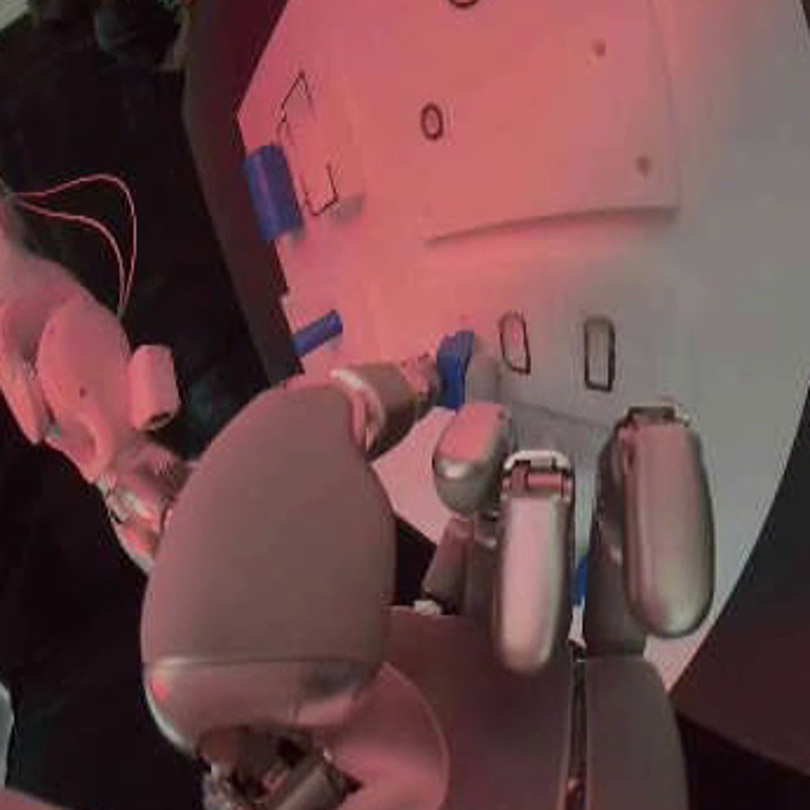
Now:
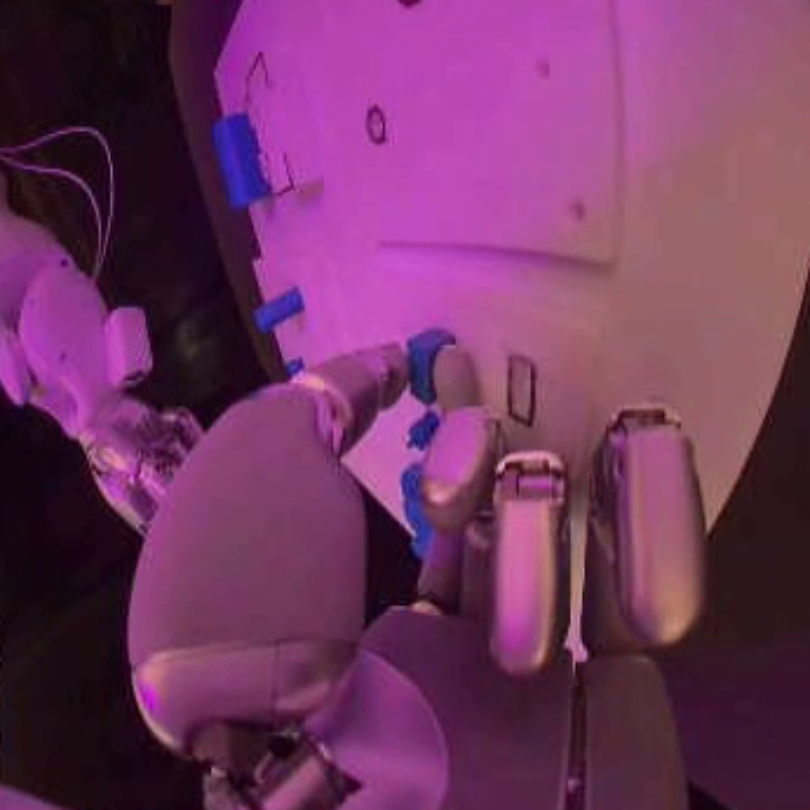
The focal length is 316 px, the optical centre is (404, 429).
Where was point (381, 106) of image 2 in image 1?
[437, 103]
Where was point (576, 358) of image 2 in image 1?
[650, 308]
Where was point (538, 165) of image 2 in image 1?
[599, 131]
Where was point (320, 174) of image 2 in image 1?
[362, 189]
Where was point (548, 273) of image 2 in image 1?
[617, 230]
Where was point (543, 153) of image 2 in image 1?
[603, 120]
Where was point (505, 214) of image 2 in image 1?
[571, 182]
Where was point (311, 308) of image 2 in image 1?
[348, 329]
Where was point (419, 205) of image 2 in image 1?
[478, 191]
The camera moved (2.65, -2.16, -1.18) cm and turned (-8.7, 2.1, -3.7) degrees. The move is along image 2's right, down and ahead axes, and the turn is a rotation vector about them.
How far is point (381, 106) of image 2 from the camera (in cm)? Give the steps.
Same point in image 1: (437, 103)
Lens distortion: small
Corrected for the turn = (437, 103) rotated by (8.7, -2.1, 3.7) degrees = (457, -10)
Shift in y = -10 - 106 = -116 px
Pixels from centre = -10 - 429 = -439 px
Depth = (focal length * move down - pixels from centre * move ahead) / shift = (316 * (-2.16) - (-439) * (-1.18)) / (-116) = (-682.56 - 518.02) / (-116) = -1200.58 / (-116) = 10.3 cm
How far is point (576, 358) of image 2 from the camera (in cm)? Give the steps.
Same point in image 1: (650, 308)
Lens distortion: too large to triangulate
Estimated depth ≈ 9.4 cm
